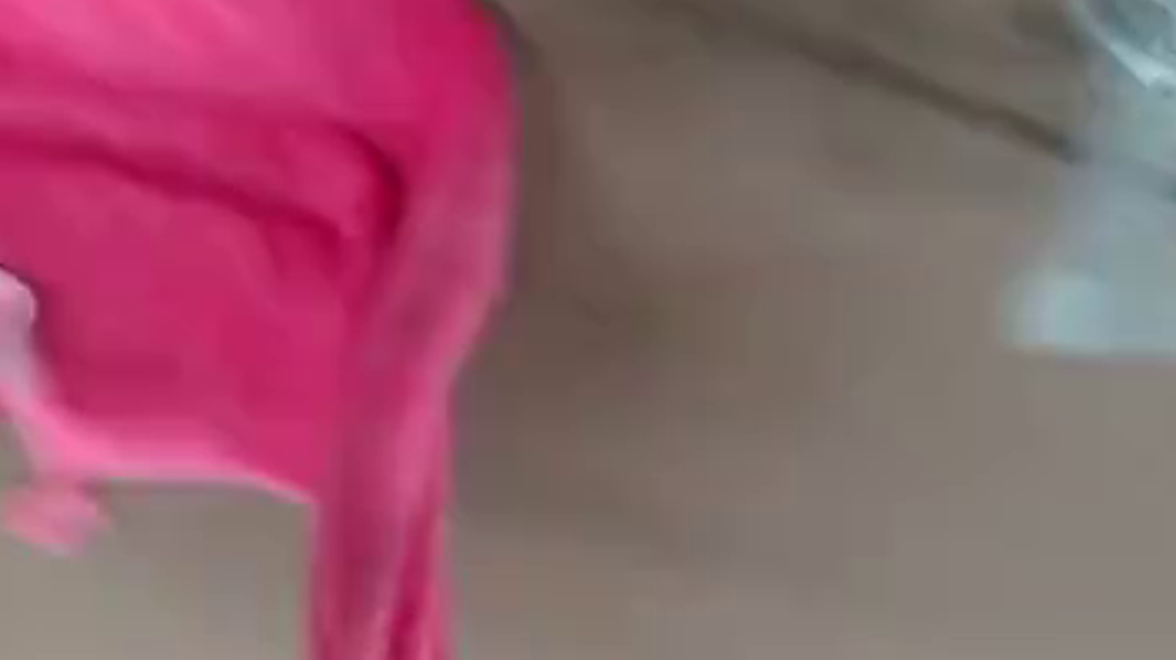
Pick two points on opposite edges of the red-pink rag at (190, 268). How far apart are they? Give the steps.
Real size ≈ 16.1 cm
Opposite edges: (14, 425), (485, 7)
Size in the image = √((485 − 14)² + (425 − 7)²) = 630 px
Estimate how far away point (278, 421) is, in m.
0.327
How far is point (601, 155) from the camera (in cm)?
30.0
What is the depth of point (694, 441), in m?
0.339
